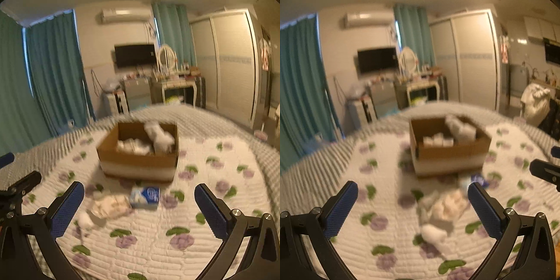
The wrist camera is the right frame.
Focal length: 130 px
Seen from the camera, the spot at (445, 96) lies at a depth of 263.9 centimeters.
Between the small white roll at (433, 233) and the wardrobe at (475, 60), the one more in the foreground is the small white roll.
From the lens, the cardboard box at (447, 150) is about 30.7 centimeters away.
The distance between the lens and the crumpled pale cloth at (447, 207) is 23.7 centimeters.
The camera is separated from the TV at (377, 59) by 183.7 centimeters.
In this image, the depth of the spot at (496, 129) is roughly 54.4 centimeters.
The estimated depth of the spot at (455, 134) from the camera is 42.1 centimeters.
